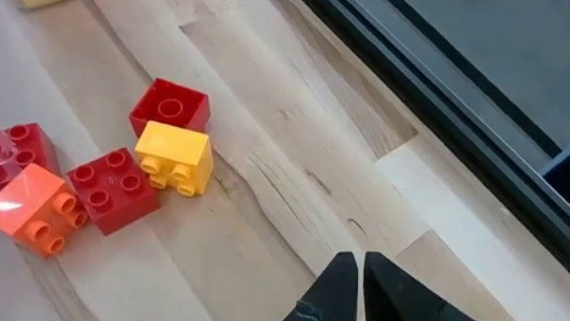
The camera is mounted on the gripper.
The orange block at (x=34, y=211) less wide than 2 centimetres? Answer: no
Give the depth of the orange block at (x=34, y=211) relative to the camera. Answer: Roughly 17.3 centimetres.
